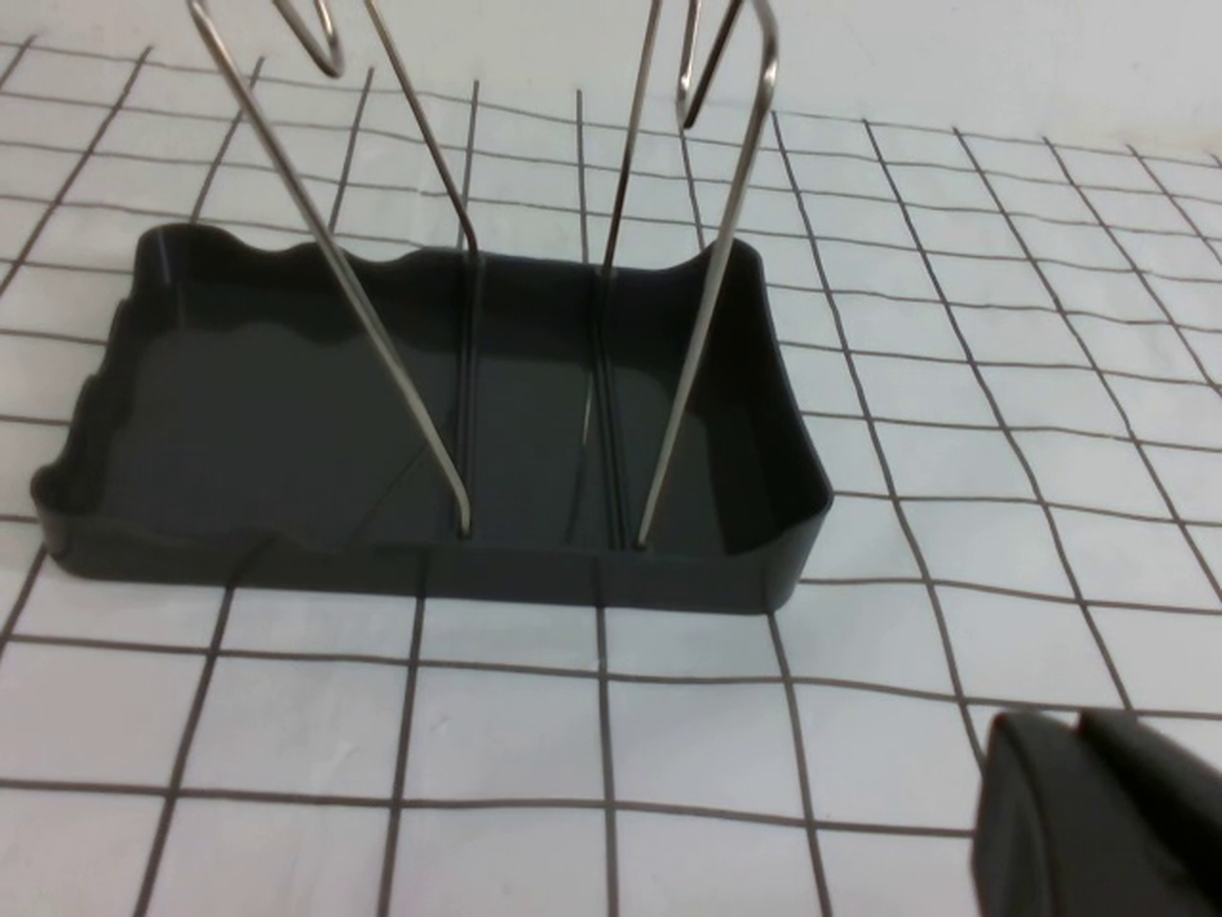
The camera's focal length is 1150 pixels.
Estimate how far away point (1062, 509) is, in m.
0.394
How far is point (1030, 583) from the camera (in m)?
0.365
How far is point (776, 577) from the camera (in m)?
0.325
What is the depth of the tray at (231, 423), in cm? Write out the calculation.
Physical span ≈ 21.6 cm
Edges: (78, 398), (807, 429)
Apparent span = √((807 - 78)² + (429 - 398)²) = 730 px
Depth = focal length · physical span / apparent span = 1150 · 21.6 / 730 = 34.0 cm
